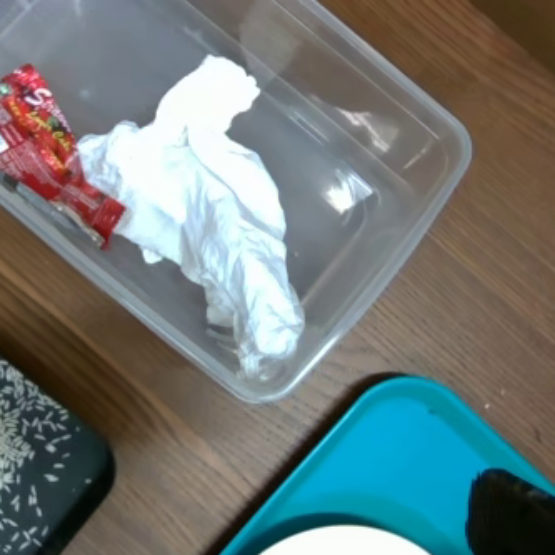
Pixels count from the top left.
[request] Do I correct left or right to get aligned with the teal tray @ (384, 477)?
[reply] Looks like right.
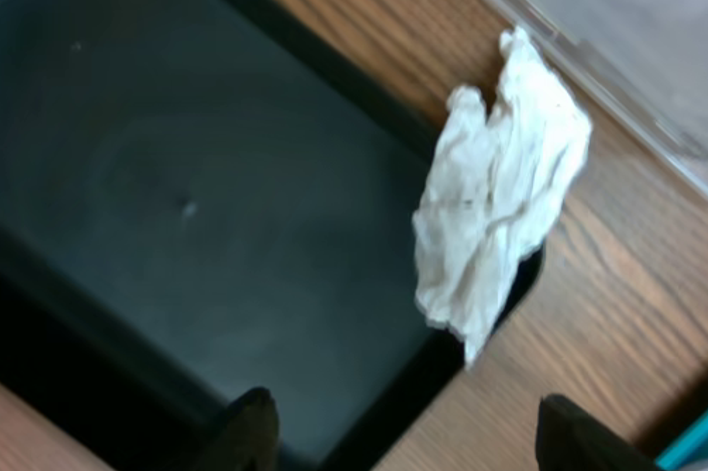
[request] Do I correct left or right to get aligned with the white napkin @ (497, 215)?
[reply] Looks like right.
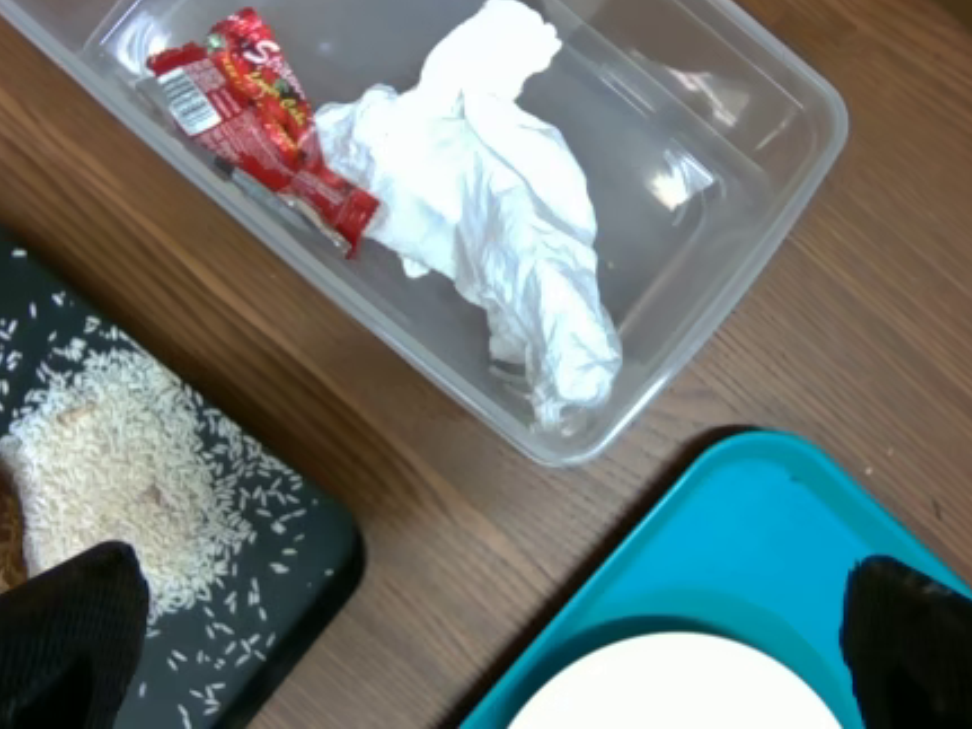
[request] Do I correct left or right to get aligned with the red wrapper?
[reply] Looks like left.
